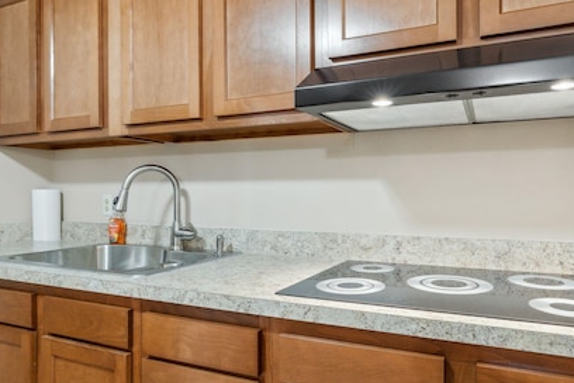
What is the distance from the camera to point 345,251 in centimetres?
164

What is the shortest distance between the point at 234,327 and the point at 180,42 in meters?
1.13

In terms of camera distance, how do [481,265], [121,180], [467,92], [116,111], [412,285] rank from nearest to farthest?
[467,92]
[412,285]
[481,265]
[116,111]
[121,180]

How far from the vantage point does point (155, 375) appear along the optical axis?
127 centimetres

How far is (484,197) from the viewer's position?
4.57ft

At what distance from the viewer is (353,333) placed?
97 centimetres

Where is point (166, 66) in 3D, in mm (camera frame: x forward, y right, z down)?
(1717, -467, -497)

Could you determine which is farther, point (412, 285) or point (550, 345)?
point (412, 285)

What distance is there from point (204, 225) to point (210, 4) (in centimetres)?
96

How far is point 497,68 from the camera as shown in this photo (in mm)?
936

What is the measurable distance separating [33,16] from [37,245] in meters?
1.11

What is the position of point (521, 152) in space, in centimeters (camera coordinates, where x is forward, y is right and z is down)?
(133, 83, -14)

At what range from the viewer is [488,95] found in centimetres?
102

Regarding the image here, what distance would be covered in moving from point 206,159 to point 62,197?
40.9 inches

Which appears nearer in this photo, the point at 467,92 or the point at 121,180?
the point at 467,92

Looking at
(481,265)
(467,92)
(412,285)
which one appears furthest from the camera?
(481,265)

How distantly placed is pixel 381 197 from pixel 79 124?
1.39 metres

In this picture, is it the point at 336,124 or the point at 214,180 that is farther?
the point at 214,180

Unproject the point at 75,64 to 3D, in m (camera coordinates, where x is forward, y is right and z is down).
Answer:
(1.99, -0.93, -0.57)

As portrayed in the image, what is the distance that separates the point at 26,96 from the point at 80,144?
312 mm

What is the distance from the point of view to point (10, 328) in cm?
163

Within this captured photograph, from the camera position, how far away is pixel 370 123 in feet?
4.72

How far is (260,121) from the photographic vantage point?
4.96 ft
